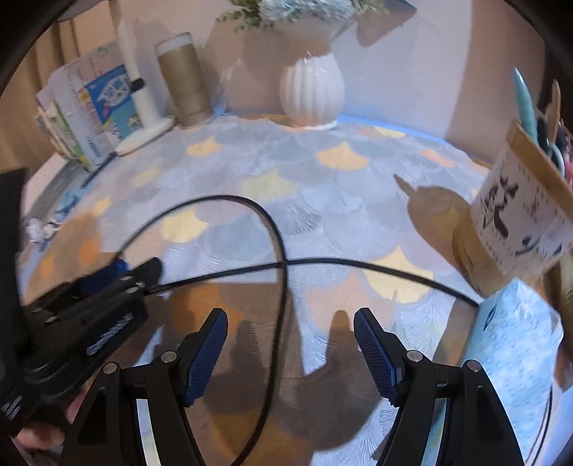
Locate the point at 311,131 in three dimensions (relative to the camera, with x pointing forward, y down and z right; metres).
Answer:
(0.267, -0.168, 0.031)

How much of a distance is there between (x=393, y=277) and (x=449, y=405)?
10.4 cm

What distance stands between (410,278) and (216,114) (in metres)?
0.438

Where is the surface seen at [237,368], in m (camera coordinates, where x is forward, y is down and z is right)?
(0.121, 0.071, -0.032)

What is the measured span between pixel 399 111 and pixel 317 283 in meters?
0.337

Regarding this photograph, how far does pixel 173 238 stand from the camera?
0.184 m

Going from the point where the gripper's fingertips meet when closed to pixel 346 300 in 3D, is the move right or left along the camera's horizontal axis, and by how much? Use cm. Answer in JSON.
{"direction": "right", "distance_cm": 3.7}

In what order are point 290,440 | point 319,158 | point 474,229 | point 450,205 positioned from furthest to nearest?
point 319,158 → point 450,205 → point 474,229 → point 290,440

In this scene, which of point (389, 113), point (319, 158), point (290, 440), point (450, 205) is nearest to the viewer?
point (290, 440)

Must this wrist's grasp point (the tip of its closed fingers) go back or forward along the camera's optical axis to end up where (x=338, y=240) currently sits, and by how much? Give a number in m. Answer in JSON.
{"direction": "forward", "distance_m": 0.039}

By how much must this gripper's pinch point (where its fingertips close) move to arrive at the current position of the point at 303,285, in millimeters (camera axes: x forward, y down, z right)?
(21, -15, 9)

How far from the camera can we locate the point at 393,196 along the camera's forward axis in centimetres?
19.1

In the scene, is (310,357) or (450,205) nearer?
(310,357)

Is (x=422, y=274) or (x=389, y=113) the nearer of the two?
(x=422, y=274)

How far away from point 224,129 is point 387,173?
0.817ft

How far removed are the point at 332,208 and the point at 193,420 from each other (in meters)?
0.195

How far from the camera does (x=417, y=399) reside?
0.049 metres

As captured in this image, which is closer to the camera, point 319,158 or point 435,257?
point 435,257

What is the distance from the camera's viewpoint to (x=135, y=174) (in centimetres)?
26.5

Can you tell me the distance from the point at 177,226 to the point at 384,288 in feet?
0.614

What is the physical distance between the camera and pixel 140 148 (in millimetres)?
315

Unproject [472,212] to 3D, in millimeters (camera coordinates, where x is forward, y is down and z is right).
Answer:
(127, -33, 144)

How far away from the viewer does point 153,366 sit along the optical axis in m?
0.063

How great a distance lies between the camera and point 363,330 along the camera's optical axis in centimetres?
9.8

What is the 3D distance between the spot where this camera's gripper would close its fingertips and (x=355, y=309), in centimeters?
4.3

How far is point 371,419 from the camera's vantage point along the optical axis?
0.315ft

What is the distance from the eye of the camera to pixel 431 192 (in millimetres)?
191
